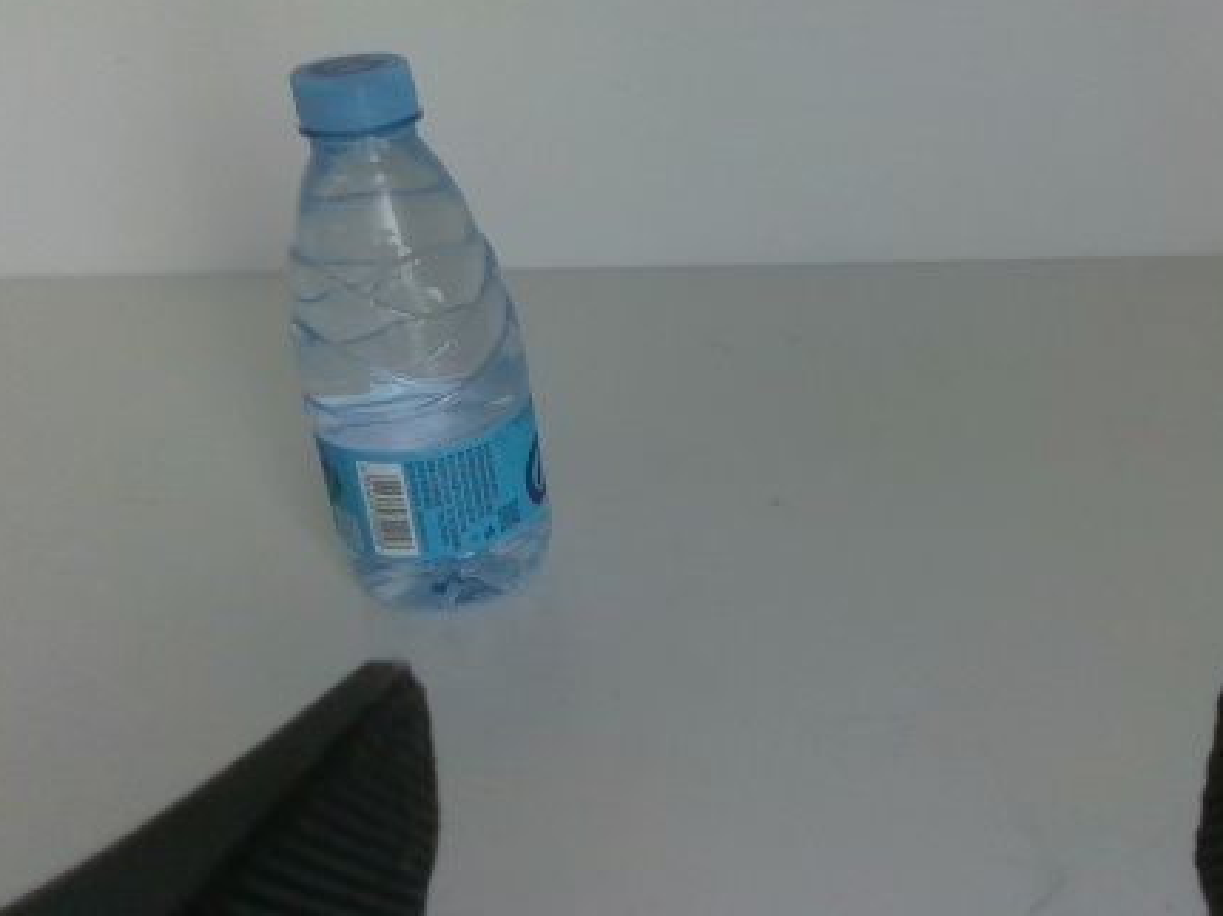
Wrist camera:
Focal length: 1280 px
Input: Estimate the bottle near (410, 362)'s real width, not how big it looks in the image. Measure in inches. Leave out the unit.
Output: 2.5
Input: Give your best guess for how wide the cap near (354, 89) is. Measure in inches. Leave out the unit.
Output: 1.2
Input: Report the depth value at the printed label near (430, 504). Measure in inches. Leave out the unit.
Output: 15.1
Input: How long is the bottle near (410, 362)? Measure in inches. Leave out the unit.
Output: 6.6
